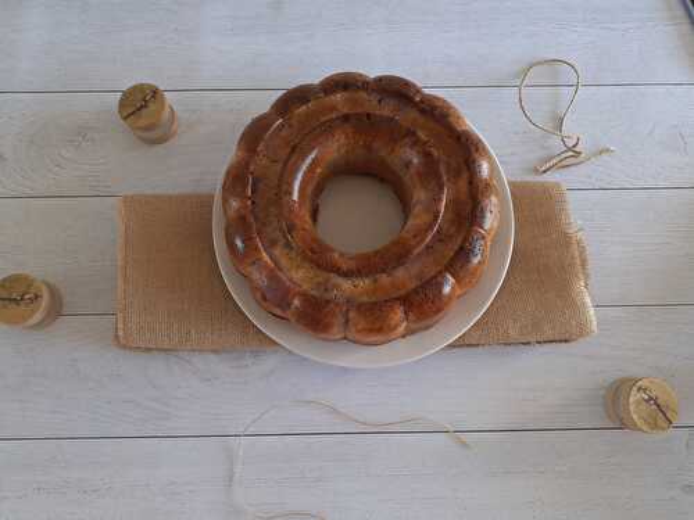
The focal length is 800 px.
Q1. Depth estimate for the white ceramic plate seen at x=396, y=347, please.
[A] 10.8 cm [B] 68.3 cm [C] 20.0 cm [D] 36.9 cm
A1. B

Q2. how about the burlap placemat seen at x=213, y=319, is it farther than 30 cm from the camera
[A] Yes [B] No
A2. A

Q3. Checking: how far is the wooden spool seen at x=641, y=404 from my camera right now?
[A] 46.6 cm [B] 69.7 cm
A3. B

Q4. the depth at the loop of twine seen at x=565, y=137?
[A] 81.5 cm [B] 37.4 cm [C] 55.2 cm
A4. A

Q5. Depth of pixel x=257, y=65 from the viewer?
[A] 84.8 cm [B] 47.6 cm [C] 26.8 cm
A5. A

Q6. Is it the case that pixel x=629, y=301 lies farther from the camera than pixel x=354, y=283?
[A] No [B] Yes
A6. B

Q7. I'd like the distance from the camera to pixel x=586, y=405.
[A] 18.1 cm [B] 36.6 cm [C] 73.8 cm
A7. C

Q8. What's the spatial distance between the burlap placemat seen at x=213, y=319 and the loop of twine seen at x=565, y=137?
[A] 68.5 cm [B] 40.0 cm
A8. B

